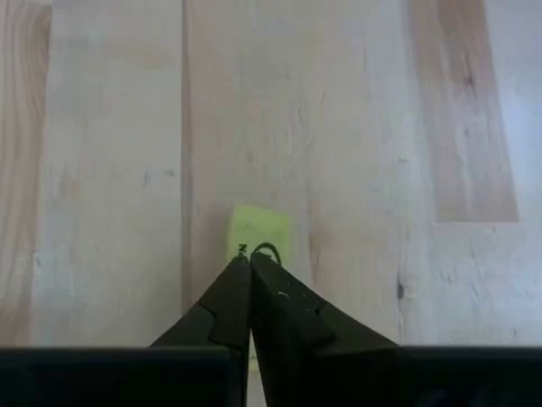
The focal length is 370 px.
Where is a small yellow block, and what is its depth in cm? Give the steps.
Position in the image: (256, 226)
Edges: (229, 231), (290, 237)
Size in the image = √((290 − 229)² + (237 − 231)²) = 61 px
Real size ≈ 2.1 cm
Distance = focal length × real size ÷ size in the image = 370 × 2.1 ÷ 61 = 12.7 cm
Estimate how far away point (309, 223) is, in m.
0.129
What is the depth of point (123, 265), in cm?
11.5
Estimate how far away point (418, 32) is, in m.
0.153
